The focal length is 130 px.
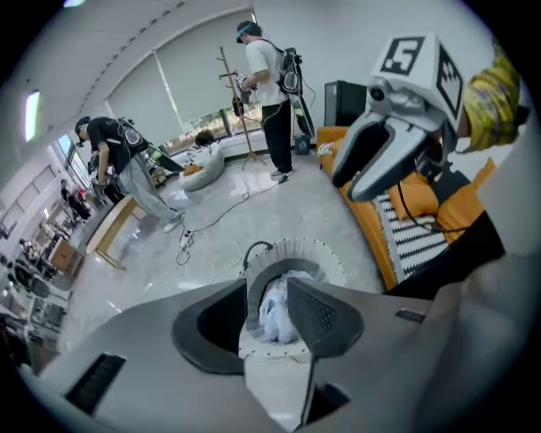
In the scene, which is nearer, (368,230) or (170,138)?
(368,230)

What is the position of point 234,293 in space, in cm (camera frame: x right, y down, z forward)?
(-2.6, 6.1, 9.1)

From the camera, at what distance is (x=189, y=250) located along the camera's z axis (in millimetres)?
1015

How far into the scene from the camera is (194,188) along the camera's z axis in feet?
5.572

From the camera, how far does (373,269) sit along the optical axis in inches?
26.77

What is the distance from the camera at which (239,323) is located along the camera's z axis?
9.0 centimetres

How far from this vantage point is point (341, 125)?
3.903ft

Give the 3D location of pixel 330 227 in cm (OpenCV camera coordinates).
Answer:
(50.7, 8.3, 96.0)

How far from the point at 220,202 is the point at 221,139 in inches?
54.63

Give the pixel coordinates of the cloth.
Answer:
[277,319]

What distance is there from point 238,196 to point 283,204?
1.723 feet

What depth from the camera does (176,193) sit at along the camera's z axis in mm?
1796

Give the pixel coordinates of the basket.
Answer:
(325, 254)

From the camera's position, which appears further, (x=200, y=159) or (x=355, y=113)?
(x=200, y=159)

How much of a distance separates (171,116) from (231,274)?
9.274 ft

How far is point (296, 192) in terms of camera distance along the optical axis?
1.306m

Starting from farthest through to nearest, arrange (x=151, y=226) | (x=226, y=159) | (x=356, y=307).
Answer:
(x=226, y=159) > (x=151, y=226) > (x=356, y=307)

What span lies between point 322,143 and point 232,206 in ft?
3.913

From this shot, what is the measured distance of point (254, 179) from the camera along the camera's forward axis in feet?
5.233
